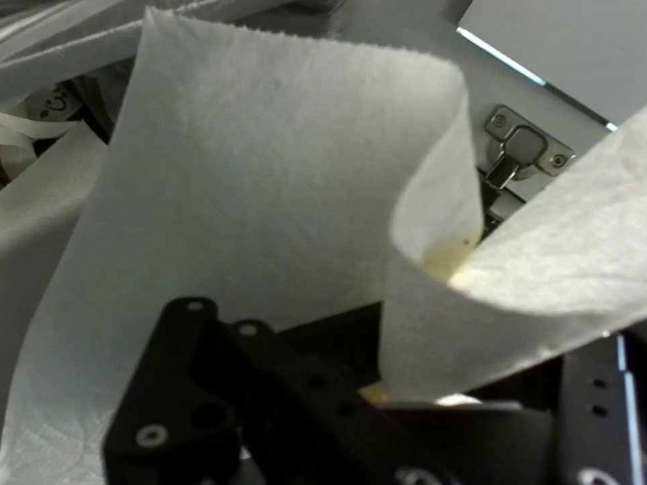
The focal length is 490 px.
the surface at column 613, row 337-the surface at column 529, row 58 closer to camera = The surface at column 613, row 337.
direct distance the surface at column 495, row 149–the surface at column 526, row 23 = 3 inches.
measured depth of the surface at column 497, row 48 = 12 inches.
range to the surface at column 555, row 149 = 13 inches.
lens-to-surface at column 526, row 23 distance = 12 inches.
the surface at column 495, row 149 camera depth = 13 inches.
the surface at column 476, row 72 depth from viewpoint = 13 inches.
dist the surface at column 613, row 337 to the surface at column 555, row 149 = 9 inches.
